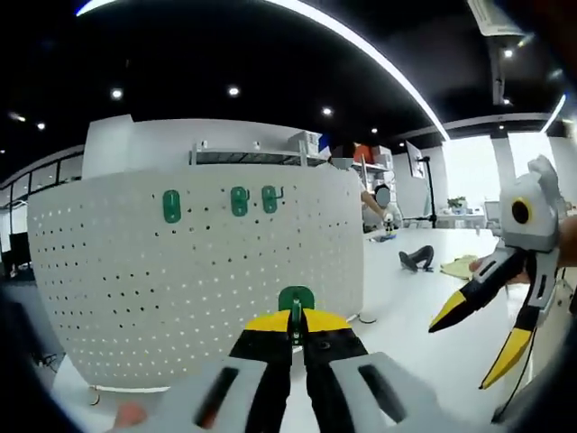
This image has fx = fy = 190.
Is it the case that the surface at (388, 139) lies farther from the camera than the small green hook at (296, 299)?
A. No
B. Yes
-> B
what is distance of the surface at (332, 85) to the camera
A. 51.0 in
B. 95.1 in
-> B
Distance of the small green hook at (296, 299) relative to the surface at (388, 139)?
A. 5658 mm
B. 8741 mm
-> A
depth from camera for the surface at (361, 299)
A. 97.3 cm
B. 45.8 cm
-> B
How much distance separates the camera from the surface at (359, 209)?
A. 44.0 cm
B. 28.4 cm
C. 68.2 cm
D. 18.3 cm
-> A
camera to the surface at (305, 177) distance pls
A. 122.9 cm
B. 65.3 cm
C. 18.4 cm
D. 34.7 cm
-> D
